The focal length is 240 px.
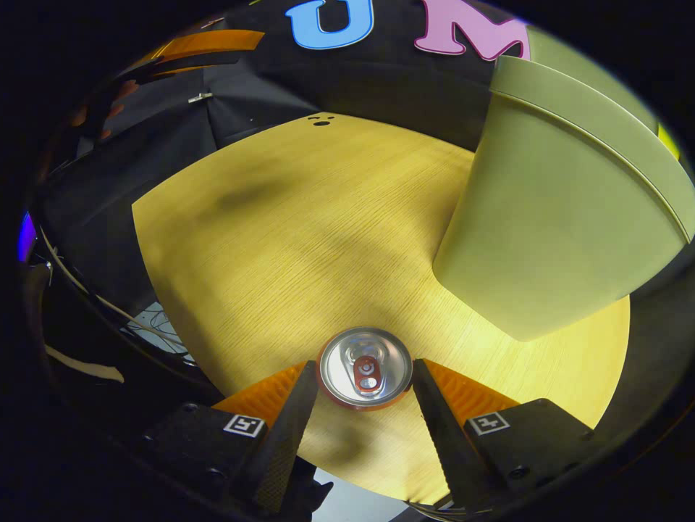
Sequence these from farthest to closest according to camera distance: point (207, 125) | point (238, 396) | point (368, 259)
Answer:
point (207, 125), point (368, 259), point (238, 396)

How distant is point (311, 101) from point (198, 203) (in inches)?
25.87

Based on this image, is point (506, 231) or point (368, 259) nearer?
point (506, 231)

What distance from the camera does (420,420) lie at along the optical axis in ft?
0.512

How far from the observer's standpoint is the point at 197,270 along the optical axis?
27.4 centimetres

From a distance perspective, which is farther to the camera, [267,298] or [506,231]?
[267,298]

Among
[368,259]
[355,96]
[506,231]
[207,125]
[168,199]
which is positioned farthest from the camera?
[207,125]

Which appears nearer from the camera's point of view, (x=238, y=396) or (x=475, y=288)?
(x=238, y=396)

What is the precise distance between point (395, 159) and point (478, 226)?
1.163 ft

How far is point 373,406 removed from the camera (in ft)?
0.368

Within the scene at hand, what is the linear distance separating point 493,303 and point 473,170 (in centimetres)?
14.9

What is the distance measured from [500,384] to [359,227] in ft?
0.918

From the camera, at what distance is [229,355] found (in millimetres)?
203

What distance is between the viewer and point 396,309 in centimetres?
23.7

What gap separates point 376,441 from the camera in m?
0.145

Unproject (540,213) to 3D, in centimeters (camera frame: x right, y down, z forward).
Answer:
(12.6, -3.8, 11.4)

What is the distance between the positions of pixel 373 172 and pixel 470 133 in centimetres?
32.2

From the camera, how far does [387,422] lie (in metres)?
0.157

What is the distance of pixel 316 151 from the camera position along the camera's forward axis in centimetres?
48.1

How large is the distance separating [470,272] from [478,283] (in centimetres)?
1.5

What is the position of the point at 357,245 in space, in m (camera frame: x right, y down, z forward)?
(0.012, -0.022, 0.296)

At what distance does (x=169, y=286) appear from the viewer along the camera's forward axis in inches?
10.10

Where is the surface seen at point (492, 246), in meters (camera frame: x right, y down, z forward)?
(0.118, -0.014, 0.167)
